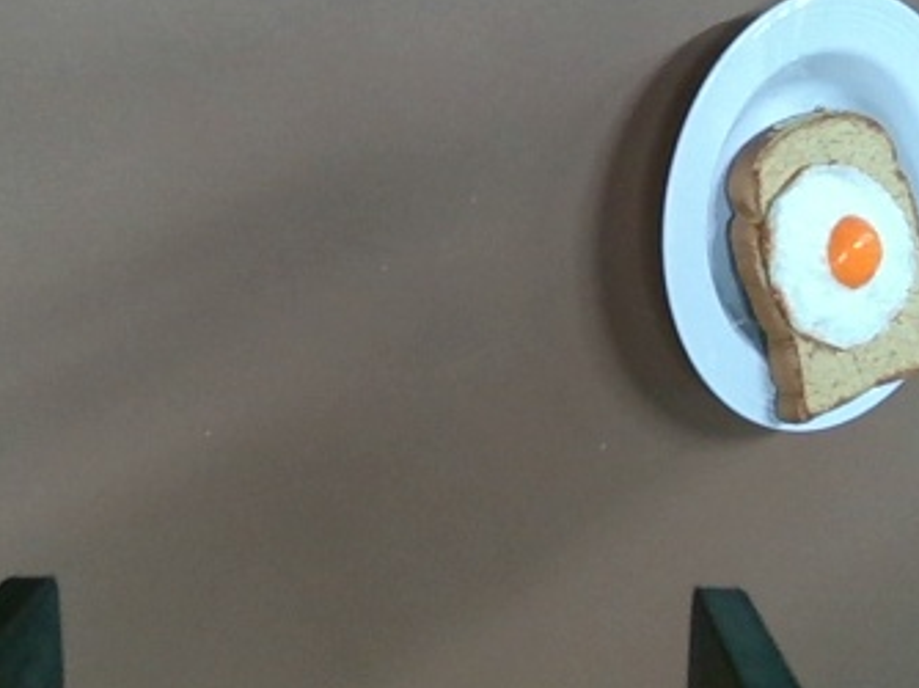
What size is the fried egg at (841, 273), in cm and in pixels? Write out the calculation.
True size: about 8.9 cm
Endpoints: (841, 166), (841, 348)
Apparent size = 348 - 166 = 182 px
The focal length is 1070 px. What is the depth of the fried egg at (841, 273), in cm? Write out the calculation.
Distance = focal length * true size / apparent size = 1070 * 8.9 / 182 = 52.3 cm
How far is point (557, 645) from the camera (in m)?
0.518
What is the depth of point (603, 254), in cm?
50.1
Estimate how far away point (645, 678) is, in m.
0.550
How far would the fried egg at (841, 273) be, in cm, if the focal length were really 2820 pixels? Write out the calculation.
Distance = focal length * true size / apparent size = 2820 * 8.9 / 182 = 137.9 cm
